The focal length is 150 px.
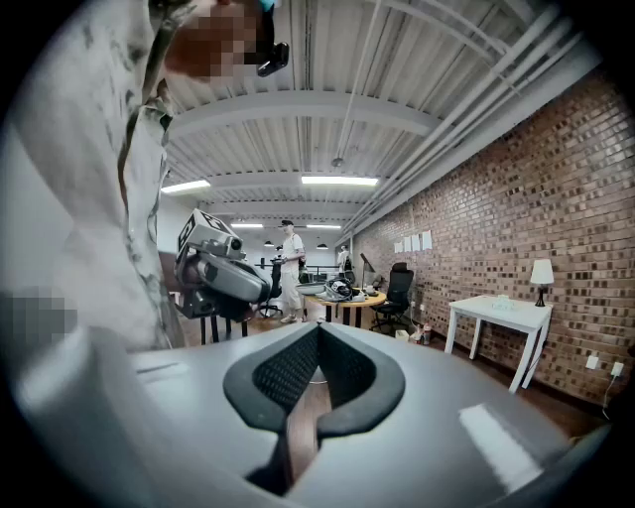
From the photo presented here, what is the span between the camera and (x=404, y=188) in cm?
233.4

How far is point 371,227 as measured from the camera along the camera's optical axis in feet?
12.75

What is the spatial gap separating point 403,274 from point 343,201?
2.57 m

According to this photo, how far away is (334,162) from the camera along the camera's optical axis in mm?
1572

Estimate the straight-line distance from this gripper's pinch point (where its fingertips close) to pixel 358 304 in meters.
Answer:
1.20

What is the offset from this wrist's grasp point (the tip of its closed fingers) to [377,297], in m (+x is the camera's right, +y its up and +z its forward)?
(0.572, -0.405, 1.265)

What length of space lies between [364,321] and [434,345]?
1.07m

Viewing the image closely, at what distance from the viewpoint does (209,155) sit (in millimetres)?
1861

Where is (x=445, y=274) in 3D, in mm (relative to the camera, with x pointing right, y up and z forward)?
(1514, -289, 1471)

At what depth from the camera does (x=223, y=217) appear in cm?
419.6

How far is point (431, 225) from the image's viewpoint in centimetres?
175.2

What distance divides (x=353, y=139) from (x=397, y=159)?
0.81 meters

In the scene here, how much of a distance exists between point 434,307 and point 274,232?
410.9cm

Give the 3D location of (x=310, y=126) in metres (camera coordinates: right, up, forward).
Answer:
(-0.117, 1.513, 1.520)

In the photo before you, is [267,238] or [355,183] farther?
[267,238]

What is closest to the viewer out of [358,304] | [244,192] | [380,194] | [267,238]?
[358,304]

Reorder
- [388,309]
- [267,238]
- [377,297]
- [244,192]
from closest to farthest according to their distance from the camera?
1. [377,297]
2. [388,309]
3. [244,192]
4. [267,238]

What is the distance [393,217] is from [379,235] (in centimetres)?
68.4

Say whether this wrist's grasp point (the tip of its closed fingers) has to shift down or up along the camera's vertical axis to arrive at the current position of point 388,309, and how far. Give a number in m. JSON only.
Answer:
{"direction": "down", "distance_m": 0.727}

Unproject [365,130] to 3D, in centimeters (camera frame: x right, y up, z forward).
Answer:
(56.9, 148.7, 152.0)

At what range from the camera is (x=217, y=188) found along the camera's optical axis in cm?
255.5

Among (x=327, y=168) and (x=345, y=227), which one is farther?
(x=345, y=227)

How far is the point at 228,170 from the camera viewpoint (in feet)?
7.68

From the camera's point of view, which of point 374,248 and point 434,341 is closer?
point 434,341

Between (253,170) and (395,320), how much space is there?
347.7 cm

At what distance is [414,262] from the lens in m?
2.11

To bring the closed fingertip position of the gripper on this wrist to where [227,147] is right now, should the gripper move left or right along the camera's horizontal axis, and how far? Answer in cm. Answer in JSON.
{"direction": "left", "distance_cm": 136.3}
